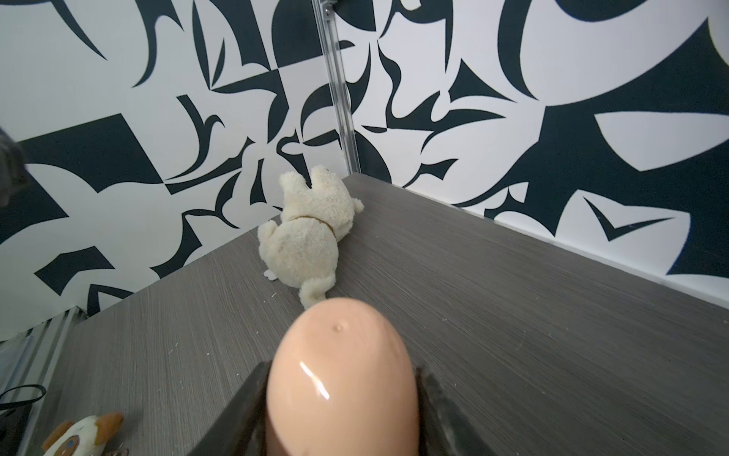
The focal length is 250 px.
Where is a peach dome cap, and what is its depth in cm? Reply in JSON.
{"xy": [339, 374], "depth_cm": 6.9}
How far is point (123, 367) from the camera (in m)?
0.386
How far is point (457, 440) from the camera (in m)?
0.065
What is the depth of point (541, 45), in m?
0.336
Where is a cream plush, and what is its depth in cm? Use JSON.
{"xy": [312, 237], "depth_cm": 38.8}
